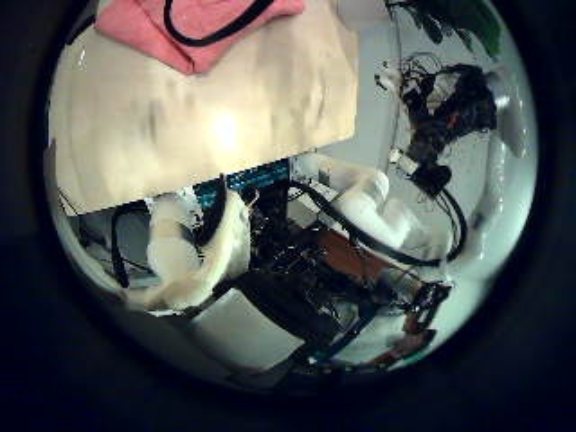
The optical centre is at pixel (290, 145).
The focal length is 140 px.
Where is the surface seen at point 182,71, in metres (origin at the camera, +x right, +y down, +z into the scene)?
(-0.201, -0.140, 0.190)

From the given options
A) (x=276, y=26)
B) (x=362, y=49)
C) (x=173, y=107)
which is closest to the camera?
(x=173, y=107)

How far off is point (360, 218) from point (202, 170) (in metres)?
0.360

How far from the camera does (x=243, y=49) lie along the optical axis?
258mm

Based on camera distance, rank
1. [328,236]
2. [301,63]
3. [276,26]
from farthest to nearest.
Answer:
[328,236], [301,63], [276,26]

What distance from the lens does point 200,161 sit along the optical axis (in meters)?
0.263

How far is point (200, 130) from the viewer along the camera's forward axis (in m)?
0.250

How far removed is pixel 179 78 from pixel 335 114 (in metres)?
0.528

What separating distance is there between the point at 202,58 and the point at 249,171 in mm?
322

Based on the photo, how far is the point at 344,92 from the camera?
1.809 feet

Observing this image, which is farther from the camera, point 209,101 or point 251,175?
point 251,175

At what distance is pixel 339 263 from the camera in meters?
0.987

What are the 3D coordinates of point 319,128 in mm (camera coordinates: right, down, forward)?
(108, -63, 493)

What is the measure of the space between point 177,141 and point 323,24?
0.575 meters

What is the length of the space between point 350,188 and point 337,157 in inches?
40.57

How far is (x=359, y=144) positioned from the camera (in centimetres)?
111.3

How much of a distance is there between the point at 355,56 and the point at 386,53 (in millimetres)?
505

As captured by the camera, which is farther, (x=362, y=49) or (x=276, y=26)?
(x=362, y=49)

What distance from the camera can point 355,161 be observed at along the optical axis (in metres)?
1.176

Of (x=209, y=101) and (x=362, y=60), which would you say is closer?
(x=209, y=101)

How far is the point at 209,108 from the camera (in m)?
0.251

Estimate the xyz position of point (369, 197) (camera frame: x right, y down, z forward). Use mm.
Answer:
(182, 117, 272)

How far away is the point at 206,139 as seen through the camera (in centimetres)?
26.2
